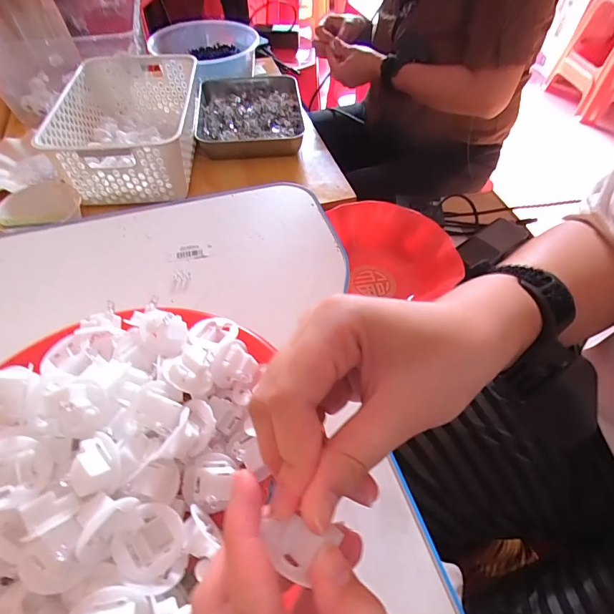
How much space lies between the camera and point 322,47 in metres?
0.873

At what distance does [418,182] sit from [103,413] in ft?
3.134

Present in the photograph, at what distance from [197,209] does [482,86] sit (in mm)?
586

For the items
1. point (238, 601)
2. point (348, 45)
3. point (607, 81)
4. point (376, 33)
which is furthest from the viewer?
point (607, 81)

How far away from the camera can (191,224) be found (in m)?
0.405

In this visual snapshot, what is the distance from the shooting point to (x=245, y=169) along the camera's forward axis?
76.0cm

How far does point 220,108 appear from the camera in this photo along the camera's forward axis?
0.808 metres

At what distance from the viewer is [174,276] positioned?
1.192 feet

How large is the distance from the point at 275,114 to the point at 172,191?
30.4 centimetres

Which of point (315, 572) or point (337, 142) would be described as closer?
point (315, 572)

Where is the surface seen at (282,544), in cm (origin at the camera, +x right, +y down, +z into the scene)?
(-0.9, 8.3, 13.9)

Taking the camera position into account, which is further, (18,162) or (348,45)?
(348,45)

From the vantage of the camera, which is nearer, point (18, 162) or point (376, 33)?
point (18, 162)

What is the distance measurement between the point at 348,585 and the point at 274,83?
95.8 centimetres

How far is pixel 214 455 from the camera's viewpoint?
23.8cm

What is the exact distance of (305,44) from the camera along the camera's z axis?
1358 millimetres

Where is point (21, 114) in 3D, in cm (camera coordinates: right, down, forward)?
(-60.6, -41.0, 84.5)

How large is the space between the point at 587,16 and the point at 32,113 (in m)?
2.647

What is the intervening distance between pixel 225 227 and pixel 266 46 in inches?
38.07

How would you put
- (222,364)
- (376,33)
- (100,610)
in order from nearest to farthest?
(100,610), (222,364), (376,33)

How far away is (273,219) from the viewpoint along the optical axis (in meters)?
0.417

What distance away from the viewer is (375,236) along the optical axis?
631 millimetres

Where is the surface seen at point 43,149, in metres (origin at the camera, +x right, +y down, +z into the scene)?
(-0.378, -0.226, 0.570)
